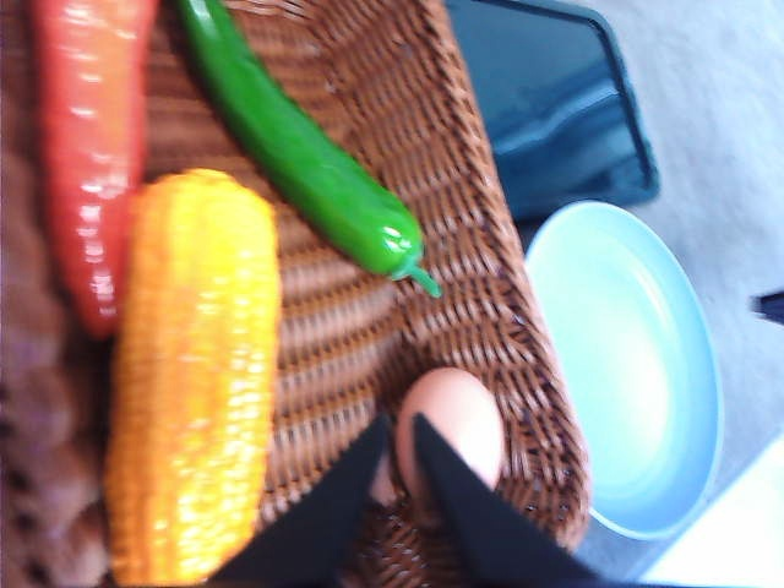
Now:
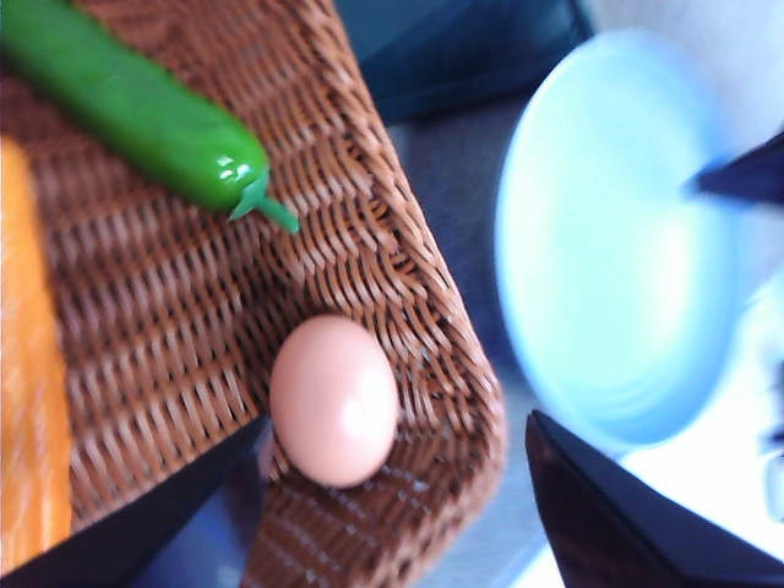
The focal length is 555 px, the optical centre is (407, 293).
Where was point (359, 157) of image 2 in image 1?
[492, 244]
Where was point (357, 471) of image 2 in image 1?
hidden
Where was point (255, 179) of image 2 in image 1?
[411, 252]
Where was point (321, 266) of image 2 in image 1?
[444, 328]
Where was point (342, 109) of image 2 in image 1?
[484, 207]
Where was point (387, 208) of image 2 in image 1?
[511, 287]
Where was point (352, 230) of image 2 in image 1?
[477, 302]
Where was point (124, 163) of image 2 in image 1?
[309, 227]
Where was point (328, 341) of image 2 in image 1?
[454, 388]
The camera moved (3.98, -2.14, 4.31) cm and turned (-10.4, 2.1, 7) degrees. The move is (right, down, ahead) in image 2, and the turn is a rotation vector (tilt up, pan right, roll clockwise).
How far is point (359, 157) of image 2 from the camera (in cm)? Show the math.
Match in image 1: (492, 244)
Lens distortion: small
Corrected for the turn = (492, 244) rotated by (10.4, -2.1, -7) degrees = (461, 131)
Disparity in x = 461 - 359 = 102 px
Pixels from centre = 461 - 407 = 54 px
Depth = (focal length * move right - pixels from centre * move ahead) / disparity = (555 * 3.98 - 54 * 4.31) / 102 = (2208.9 - 232.74) / 102 = 1976.16 / 102 = 19.4 cm
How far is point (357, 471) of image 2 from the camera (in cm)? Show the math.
Match in image 1: hidden, so can't triangulate
Estimated depth ~ 18.8 cm
